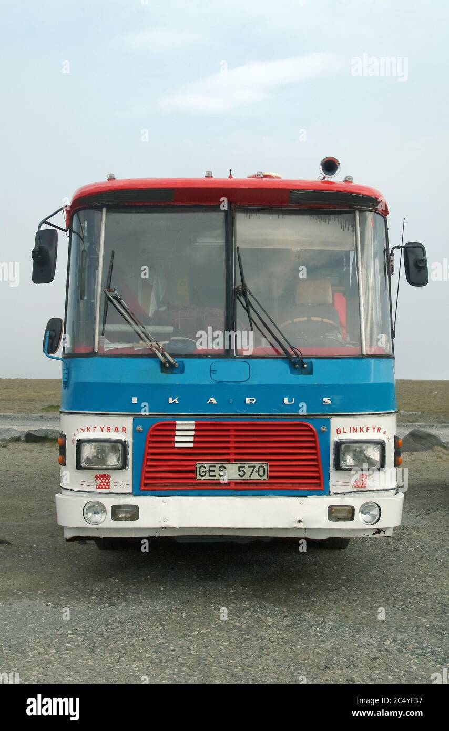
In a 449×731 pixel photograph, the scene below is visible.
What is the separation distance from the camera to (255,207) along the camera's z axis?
5.70 meters

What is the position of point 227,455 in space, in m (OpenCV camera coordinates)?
(0.02, 0.61, 5.34)

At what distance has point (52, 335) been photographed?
6.06 meters

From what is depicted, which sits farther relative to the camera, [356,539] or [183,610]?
[356,539]

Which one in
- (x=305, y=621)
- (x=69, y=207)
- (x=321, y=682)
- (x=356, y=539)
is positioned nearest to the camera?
(x=321, y=682)

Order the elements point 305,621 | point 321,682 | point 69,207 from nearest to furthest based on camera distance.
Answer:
point 321,682 → point 305,621 → point 69,207

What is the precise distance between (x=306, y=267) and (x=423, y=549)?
133 inches

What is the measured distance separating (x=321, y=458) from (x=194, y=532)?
3.29 feet

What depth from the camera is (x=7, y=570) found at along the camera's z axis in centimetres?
646

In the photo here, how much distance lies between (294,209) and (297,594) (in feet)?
9.32

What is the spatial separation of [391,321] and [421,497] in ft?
18.5

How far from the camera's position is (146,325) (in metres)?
5.55

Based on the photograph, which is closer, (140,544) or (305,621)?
(305,621)

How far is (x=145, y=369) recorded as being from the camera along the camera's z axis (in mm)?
5383

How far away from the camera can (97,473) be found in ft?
17.6

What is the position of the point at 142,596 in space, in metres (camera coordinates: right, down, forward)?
(-0.59, 1.66, 5.66)

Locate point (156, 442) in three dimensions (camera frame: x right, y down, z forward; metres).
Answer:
(-0.46, 0.52, 5.35)

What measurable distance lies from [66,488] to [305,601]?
1.88 metres

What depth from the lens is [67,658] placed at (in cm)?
429

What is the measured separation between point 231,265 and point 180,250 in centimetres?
39

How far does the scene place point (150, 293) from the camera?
18.5 ft

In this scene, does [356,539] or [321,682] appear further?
[356,539]

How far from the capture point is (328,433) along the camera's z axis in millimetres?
5391
